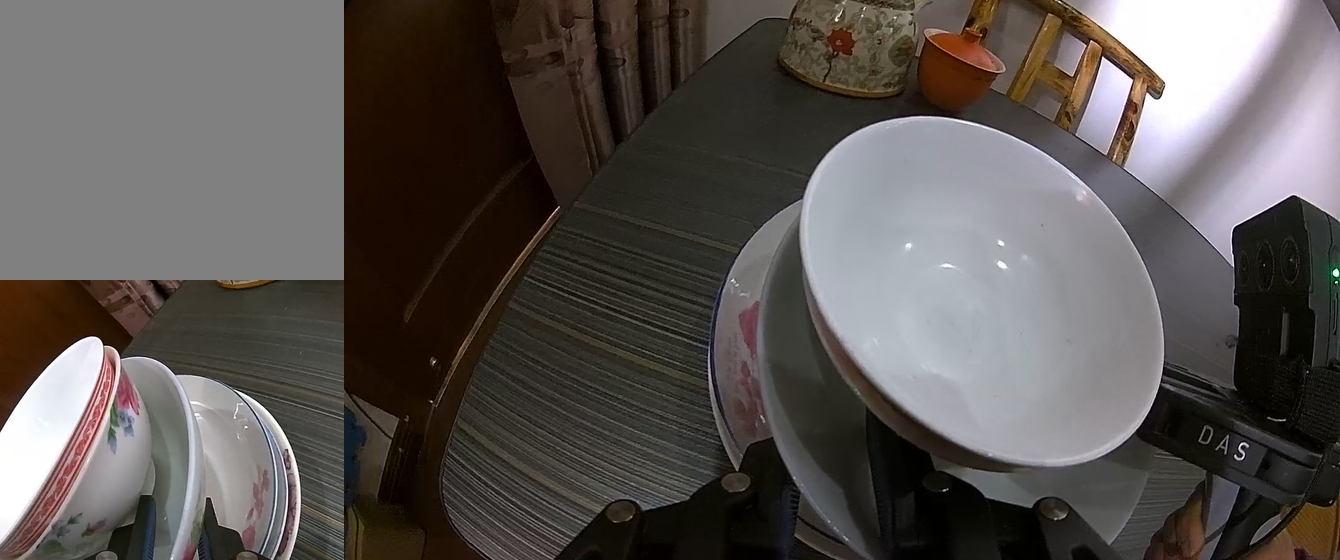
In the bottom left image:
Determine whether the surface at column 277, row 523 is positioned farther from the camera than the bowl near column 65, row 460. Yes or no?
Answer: yes
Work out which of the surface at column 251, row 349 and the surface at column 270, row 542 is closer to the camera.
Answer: the surface at column 270, row 542
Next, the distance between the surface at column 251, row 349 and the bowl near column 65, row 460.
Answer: 205 mm
